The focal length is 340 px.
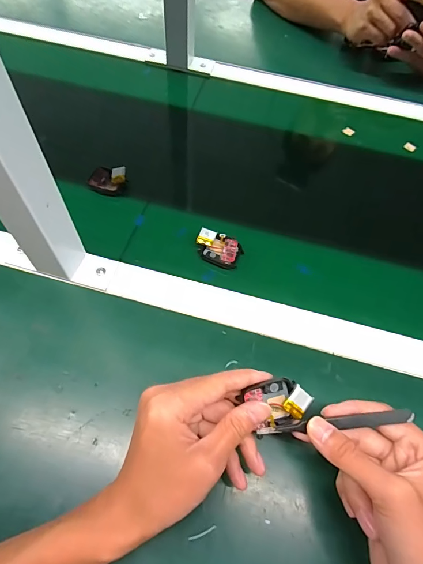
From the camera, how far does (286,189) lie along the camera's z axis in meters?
1.167

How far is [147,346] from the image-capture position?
1.122ft

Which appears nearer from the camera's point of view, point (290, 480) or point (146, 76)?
point (290, 480)

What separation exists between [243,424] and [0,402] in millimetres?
220

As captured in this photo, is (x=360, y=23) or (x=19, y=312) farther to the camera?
(x=360, y=23)

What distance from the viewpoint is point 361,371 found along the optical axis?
343 millimetres

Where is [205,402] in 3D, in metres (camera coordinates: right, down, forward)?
(-0.004, 0.086, 0.246)

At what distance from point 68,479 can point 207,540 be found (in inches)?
4.82

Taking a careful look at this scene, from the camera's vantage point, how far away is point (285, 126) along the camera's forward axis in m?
1.036

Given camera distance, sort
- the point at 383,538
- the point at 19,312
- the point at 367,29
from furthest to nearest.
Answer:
the point at 367,29
the point at 19,312
the point at 383,538

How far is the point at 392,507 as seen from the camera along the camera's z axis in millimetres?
212

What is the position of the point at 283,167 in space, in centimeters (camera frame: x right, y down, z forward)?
(23.7, -37.8, 113.2)

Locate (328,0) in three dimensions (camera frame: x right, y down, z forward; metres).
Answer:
(0.214, -0.512, 0.625)

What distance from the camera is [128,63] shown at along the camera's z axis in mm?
582

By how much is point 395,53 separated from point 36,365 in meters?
0.719

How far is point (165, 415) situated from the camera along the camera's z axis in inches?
9.07

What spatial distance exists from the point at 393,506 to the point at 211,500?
140 millimetres

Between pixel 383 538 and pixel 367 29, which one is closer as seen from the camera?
pixel 383 538

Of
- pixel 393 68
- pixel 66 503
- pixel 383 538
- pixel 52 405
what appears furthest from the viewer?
pixel 393 68

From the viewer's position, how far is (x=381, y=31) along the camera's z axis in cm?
56.6

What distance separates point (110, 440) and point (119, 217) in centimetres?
27.4

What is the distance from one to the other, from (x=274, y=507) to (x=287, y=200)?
41.25 inches

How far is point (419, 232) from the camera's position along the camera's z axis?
1271mm
